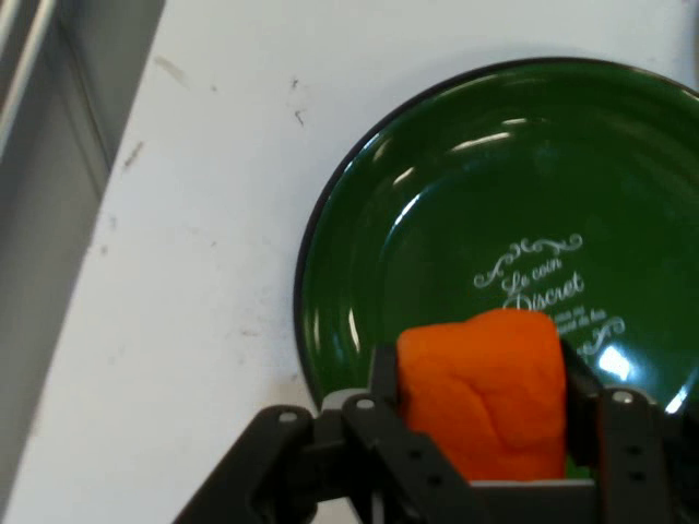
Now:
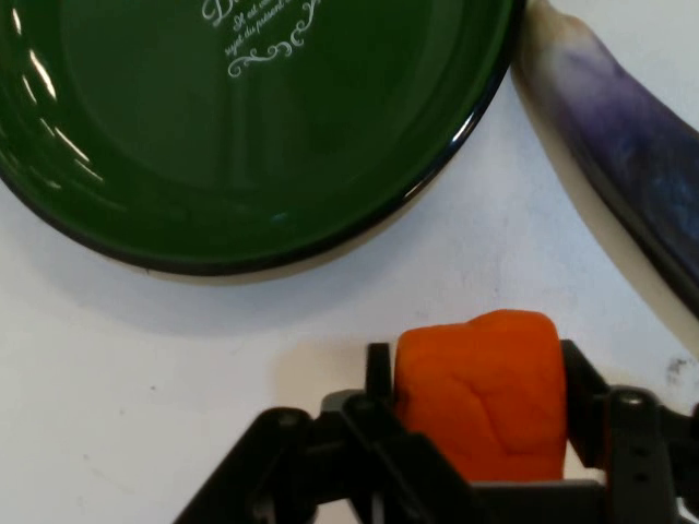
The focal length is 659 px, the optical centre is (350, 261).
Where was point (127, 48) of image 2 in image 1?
[431, 318]
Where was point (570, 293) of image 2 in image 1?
out of view
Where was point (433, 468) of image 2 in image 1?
on the gripper
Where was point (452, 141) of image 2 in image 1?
out of view
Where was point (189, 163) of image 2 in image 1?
hidden
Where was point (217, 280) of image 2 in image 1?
out of view
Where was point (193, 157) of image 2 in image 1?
hidden
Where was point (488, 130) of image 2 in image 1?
out of view
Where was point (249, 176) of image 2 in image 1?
hidden
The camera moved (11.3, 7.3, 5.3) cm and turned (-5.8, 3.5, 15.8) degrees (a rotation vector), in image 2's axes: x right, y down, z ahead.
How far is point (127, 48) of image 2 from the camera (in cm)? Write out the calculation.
In image 1: (431, 318)
Lens distortion: small
With the camera's turn undone = (431, 318) rotated by (5.8, -3.5, -15.8) degrees = (394, 233)
Parallax in x = 394 − 127 = 267 px
Pixels from centre = 394 − 350 = 44 px
Depth = (focal length × move right − pixels from centre × move ahead) ÷ parallax = (659 × 11.3 − 44 × 5.3) ÷ 267 = (7446.7 − 233.2) ÷ 267 = 7213.5 ÷ 267 = 27.0 cm
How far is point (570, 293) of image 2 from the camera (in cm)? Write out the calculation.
In image 1: out of view, so can't triangulate
Depth by eye ≈ 24.2 cm
